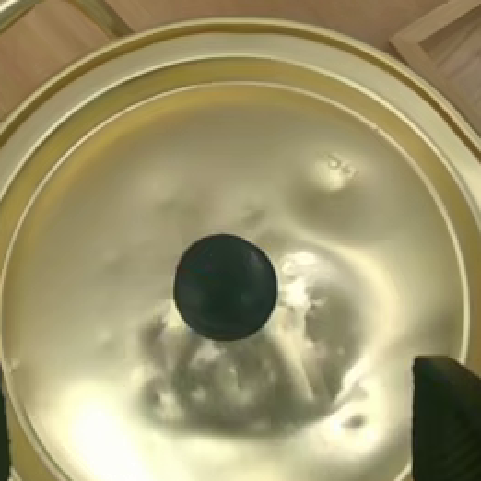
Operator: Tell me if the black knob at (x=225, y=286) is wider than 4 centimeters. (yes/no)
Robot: No.
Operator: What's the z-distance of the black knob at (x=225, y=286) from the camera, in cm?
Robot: About 17.1 centimeters.
